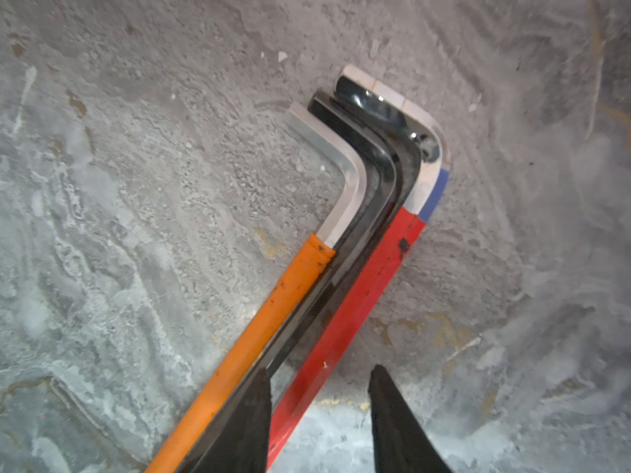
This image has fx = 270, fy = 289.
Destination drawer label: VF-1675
### Please tell me the depth of the spot at (420, 27) as seen from the camera.
3.6 inches

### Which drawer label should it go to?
It should go to the drawer labelled VF-1675.

### Let me know the depth of the spot at (485, 84).
3.6 inches

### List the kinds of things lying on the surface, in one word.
Tools

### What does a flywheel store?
Rotational energy

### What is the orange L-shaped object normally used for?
Turning hex socket screws

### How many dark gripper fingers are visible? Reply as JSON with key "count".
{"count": 2}

